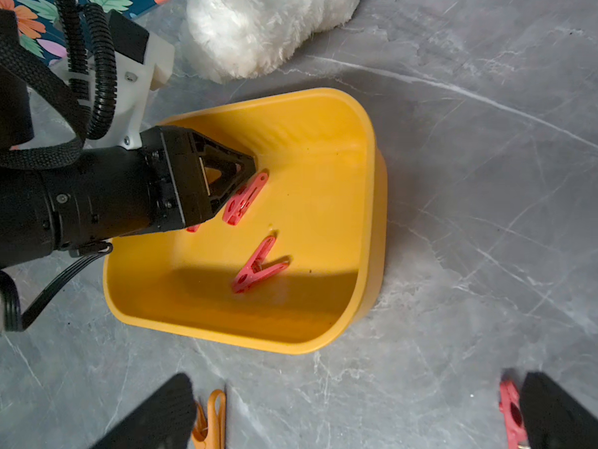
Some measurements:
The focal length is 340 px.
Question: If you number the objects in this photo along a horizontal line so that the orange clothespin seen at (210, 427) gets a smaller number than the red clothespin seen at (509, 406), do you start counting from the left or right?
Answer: Left

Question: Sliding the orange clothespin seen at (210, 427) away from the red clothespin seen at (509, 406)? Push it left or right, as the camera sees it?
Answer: Left

